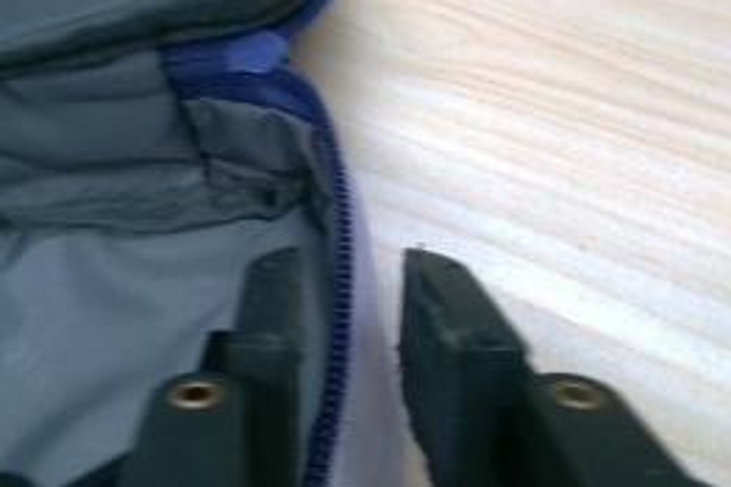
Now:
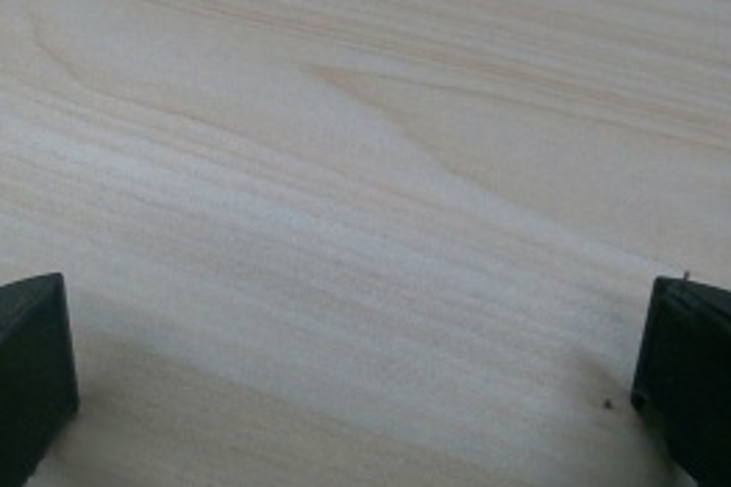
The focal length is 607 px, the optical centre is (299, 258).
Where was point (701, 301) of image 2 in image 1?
on the gripper
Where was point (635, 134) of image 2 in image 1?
out of view
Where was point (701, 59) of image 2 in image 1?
out of view
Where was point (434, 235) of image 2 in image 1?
out of view
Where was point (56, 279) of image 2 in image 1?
on the gripper
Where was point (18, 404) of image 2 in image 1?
on the gripper
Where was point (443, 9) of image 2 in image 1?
out of view
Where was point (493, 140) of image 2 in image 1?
out of view
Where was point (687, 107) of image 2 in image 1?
out of view
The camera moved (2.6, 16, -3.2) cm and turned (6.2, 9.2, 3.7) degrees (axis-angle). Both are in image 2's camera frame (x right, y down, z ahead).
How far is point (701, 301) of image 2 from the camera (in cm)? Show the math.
In image 1: it moves with the camera, so can't triangulate
Depth by eye ≈ 7.4 cm
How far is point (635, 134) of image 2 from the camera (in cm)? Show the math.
In image 1: out of view, so can't triangulate
Depth by eye ≈ 12.5 cm
